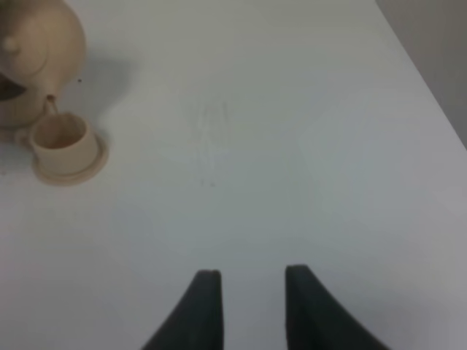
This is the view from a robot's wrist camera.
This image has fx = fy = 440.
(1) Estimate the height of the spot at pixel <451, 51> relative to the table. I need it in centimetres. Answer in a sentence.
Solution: Its height is 2.6 cm.
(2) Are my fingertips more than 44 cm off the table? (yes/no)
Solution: no
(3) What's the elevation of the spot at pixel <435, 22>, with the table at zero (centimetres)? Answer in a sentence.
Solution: It's 3.1 cm up.
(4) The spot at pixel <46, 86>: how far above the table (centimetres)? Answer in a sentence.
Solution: It's 9.2 cm up.
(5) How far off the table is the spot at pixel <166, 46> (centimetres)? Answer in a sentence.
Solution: Its height is 0.0 cm.
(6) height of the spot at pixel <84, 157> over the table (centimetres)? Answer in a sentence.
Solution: Its height is 2.1 cm.
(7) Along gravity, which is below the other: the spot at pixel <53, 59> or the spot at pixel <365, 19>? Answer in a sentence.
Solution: The spot at pixel <365, 19> is lower.
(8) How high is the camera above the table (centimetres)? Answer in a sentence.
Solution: It's 32.6 cm up.
